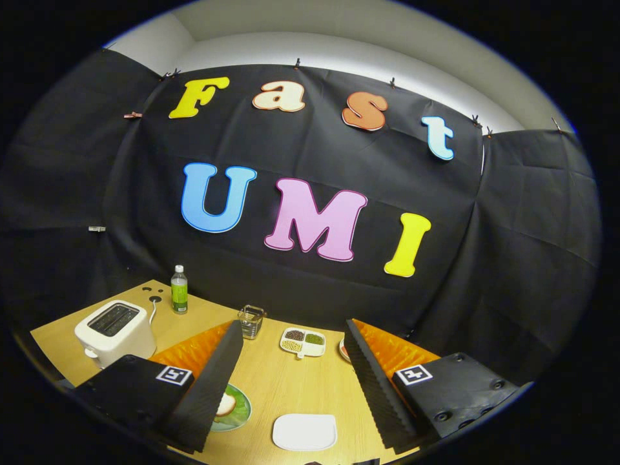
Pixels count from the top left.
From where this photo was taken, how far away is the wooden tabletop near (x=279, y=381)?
Approximately 425 millimeters.
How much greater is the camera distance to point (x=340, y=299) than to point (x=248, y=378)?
Approximately 416 millimeters.
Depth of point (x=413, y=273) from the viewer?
Approximately 840 millimeters.
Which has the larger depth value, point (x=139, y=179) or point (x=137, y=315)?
Point (x=139, y=179).
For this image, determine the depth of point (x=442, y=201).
Approximately 807 millimeters.
